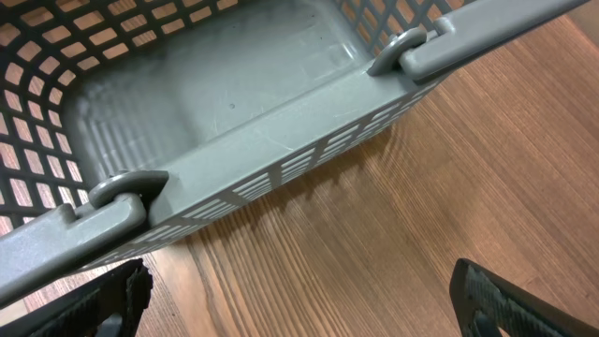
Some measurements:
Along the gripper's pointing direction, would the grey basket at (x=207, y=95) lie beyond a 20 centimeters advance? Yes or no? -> Yes.
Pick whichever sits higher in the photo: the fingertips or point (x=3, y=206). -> Point (x=3, y=206).
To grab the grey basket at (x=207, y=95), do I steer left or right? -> Left.
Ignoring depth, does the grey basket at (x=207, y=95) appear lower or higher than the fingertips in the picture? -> Higher.
